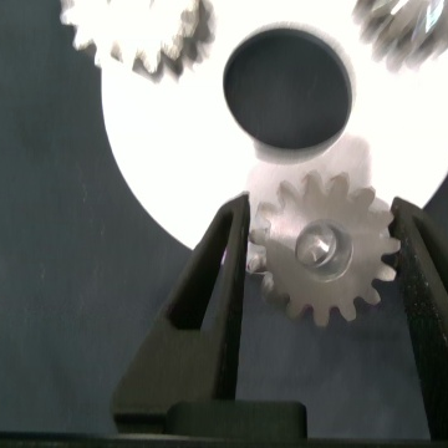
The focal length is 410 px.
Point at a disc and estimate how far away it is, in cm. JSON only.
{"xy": [192, 161], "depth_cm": 15.2}
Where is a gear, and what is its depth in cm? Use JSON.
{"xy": [325, 238], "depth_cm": 11.5}
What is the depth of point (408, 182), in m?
0.157
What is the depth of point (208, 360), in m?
0.070
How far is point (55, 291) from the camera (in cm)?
16.1
